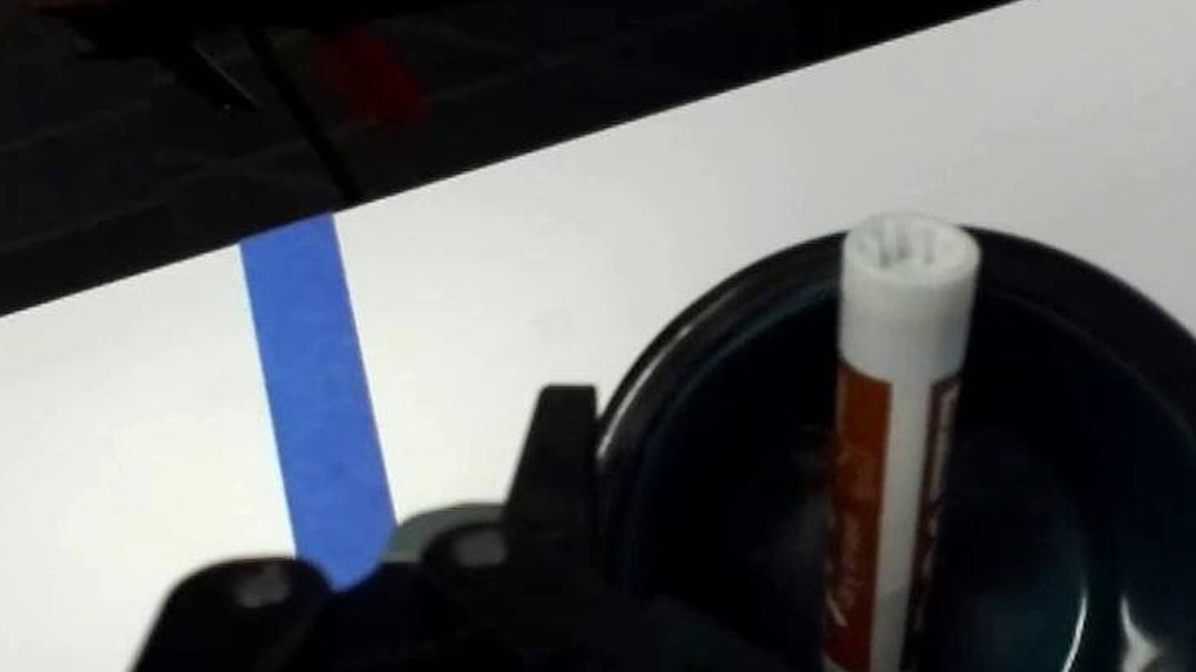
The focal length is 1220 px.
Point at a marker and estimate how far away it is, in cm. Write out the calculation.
Pixel: (889, 490)
Endpoints: (832, 455), (945, 467)
Size in pixels = sqrt((945 - 832)^2 + (467 - 455)^2) = 114 px
True size ≈ 1.7 cm
Distance from the camera = focal length * true size / size in pixels = 1220 * 1.7 / 114 = 18.2 cm
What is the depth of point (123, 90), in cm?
117.7
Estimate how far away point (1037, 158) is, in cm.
27.8
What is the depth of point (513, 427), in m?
0.276
